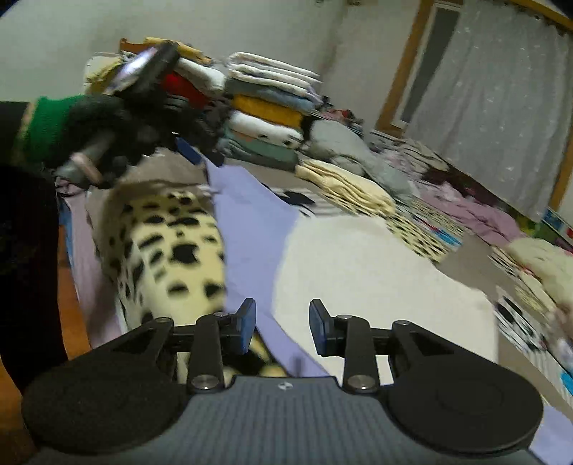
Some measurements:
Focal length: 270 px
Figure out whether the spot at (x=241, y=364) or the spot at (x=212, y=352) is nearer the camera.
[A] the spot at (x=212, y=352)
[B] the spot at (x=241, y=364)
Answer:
[A]
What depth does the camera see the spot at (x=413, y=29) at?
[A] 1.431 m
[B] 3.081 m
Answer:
[A]
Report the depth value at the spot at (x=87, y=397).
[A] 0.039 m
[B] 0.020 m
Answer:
[A]
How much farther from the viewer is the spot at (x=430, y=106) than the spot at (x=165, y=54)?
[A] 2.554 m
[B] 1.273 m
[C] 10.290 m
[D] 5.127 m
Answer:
[B]
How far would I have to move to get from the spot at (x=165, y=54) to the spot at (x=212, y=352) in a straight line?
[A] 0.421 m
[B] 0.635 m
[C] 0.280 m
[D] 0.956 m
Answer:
[C]
